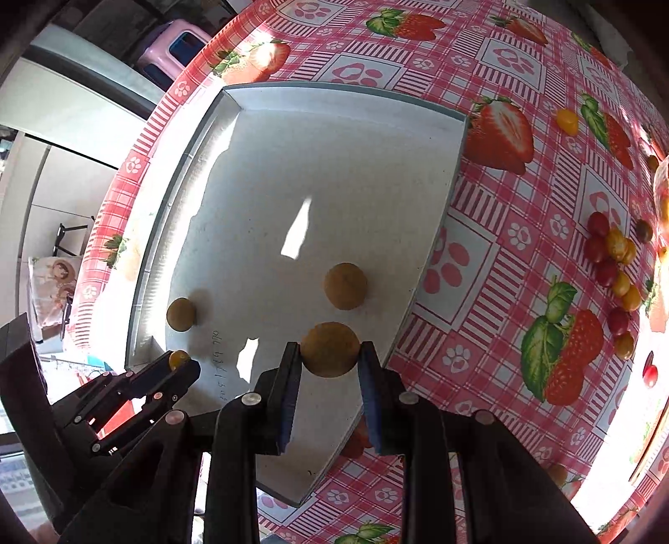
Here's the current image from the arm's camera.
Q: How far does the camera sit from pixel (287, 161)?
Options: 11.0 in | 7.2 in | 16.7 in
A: 7.2 in
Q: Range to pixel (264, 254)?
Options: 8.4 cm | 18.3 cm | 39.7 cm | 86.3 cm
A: 18.3 cm
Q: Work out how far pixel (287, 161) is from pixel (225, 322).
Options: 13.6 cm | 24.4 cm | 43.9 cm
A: 13.6 cm
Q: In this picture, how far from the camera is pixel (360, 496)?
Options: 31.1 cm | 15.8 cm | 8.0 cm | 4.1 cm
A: 15.8 cm
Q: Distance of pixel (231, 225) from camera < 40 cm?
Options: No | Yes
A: Yes
